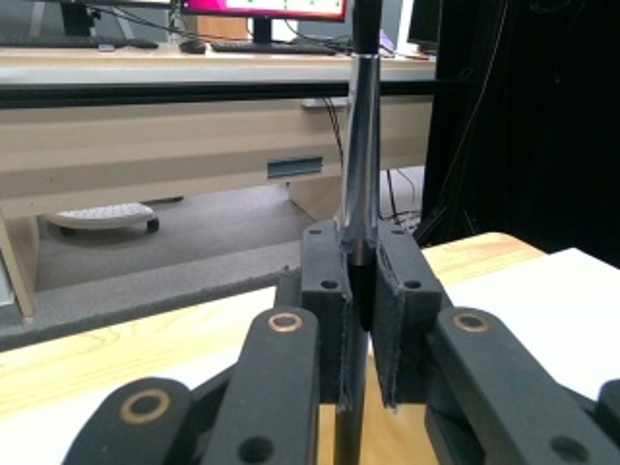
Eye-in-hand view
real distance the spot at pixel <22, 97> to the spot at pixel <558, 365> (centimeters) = 94.1
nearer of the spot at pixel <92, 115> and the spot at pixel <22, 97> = spot at pixel <22, 97>
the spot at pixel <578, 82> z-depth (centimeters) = 119.5
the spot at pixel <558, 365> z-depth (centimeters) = 32.5
